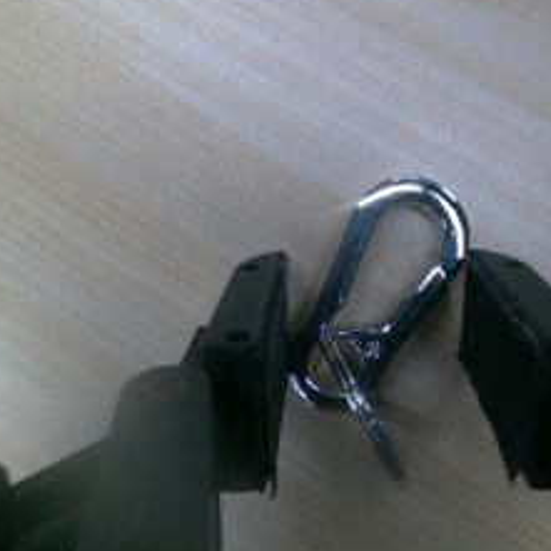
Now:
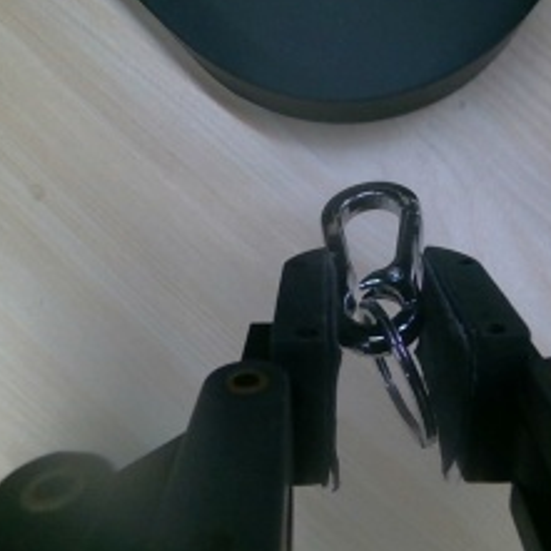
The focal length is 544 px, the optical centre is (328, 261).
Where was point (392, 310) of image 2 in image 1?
moved
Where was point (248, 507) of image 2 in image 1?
on the gripper
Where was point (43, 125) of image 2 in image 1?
out of view
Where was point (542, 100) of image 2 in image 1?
out of view
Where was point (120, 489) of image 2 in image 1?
on the gripper
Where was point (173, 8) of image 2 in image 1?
out of view
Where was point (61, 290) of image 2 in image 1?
out of view
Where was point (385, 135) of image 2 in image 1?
out of view
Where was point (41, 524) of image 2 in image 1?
on the gripper
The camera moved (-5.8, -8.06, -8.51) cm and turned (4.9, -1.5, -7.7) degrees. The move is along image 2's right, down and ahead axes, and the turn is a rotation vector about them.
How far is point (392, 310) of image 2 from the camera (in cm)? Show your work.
Match in image 1: it moved, so can't triangulate
Estimated depth: about 11.1 cm
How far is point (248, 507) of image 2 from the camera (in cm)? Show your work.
Match in image 1: it moves with the camera, so can't triangulate
Estimated depth: about 5.2 cm
